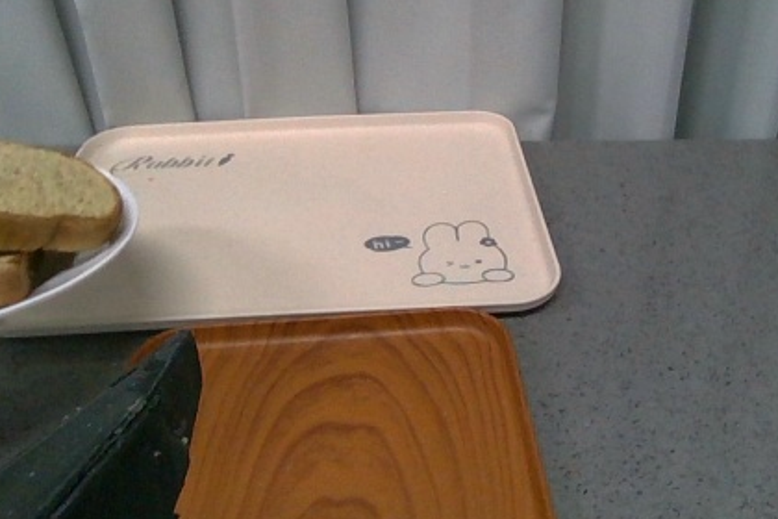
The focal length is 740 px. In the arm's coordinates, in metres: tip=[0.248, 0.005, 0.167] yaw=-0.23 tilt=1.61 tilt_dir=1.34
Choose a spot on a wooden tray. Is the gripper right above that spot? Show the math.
Wooden tray: pixel (367, 481)
Spot straight below the gripper: below the image
Offset right in the image ≈ -0.046 m
Offset up in the image ≈ 0.173 m
Image right, in the arm's axes = (cos(yaw), sin(yaw)) = (cos(-0.23), sin(-0.23)) = (0.974, -0.228)
Image up, in the arm's axes = (-sin(yaw), cos(yaw)) = (0.228, 0.974)
Move = offset right × image right + offset up × image up = -0.046 × (0.974, -0.228) + 0.173 × (0.228, 0.974) = (-0.005, 0.179) m
New position = tip + move = (0.248, 0.005) + (-0.005, 0.179) = (0.243, 0.184) m
Length of the move = √((-0.005)² + 0.179²) = 0.179 m
Lined up (within 0.02 m)? 0.179 ≥ 0.02, so no
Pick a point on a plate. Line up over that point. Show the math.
Plate: pixel (87, 262)
Spot straight below the gripper: below the image
Offset right in the image ≈ -0.183 m
Offset up in the image ≈ 0.229 m
Image right, in the arm's axes = (cos(yaw), sin(yaw)) = (cos(-0.23), sin(-0.23)) = (0.974, -0.228)
Image up, in the arm's axes = (-sin(yaw), cos(yaw)) = (0.228, 0.974)
Move = offset right × image right + offset up × image up = -0.183 × (0.974, -0.228) + 0.229 × (0.228, 0.974) = (-0.126, 0.265) m
New position = tip + move = (0.248, 0.005) + (-0.126, 0.265) = (0.122, 0.270) m
Length of the move = √((-0.126)² + 0.265²) = 0.293 m
Lined up before the move (within 0.02 m)? 0.293 ≥ 0.02, so no
